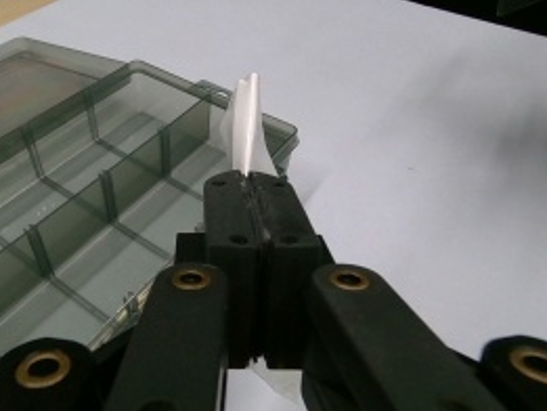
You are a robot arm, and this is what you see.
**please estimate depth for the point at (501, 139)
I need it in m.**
Depth: 0.368 m.

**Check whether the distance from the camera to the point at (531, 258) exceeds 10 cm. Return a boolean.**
True

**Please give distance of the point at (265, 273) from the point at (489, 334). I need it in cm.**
20.1 cm or so.

